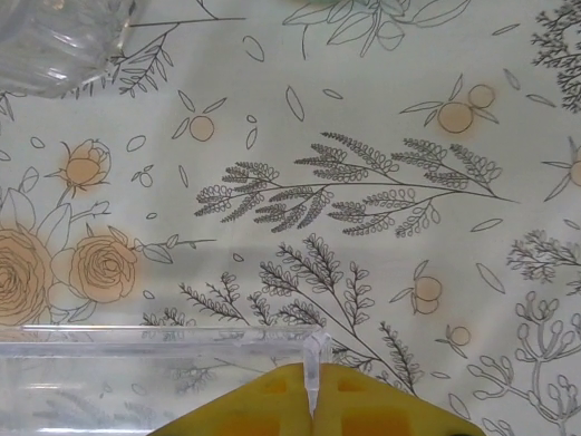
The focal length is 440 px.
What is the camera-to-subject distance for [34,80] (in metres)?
0.142

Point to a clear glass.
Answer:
(36,11)

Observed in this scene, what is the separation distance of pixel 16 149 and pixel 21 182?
1.3cm

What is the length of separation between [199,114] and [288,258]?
61 mm

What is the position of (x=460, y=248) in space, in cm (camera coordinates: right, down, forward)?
(5.9, 1.1, 15.0)

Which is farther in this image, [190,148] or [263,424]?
[190,148]

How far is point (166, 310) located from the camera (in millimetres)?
165

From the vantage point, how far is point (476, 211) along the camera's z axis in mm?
148

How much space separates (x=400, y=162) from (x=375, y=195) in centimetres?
1.5

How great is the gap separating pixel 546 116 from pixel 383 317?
0.292 ft

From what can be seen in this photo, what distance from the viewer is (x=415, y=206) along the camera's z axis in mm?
151

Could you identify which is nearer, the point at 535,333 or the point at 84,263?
the point at 535,333

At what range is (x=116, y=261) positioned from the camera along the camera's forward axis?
0.167 m

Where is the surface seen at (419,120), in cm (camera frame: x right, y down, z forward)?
(4.5, -3.4, 14.9)

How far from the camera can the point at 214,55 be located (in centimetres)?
15.8

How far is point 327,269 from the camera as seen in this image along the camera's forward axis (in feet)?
0.513

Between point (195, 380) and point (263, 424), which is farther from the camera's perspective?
point (195, 380)

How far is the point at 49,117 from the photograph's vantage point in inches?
6.61

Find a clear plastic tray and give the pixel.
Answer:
[114, 340]
